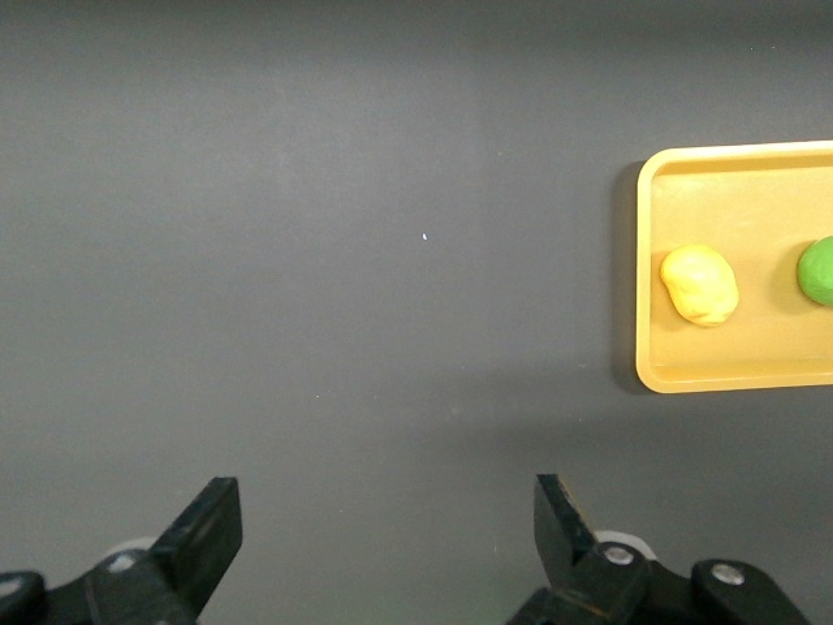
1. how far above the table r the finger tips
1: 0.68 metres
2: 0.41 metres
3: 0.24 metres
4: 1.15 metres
2
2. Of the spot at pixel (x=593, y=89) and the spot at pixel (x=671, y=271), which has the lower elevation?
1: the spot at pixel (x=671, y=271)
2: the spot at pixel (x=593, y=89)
2
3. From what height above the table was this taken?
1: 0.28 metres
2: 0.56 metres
2
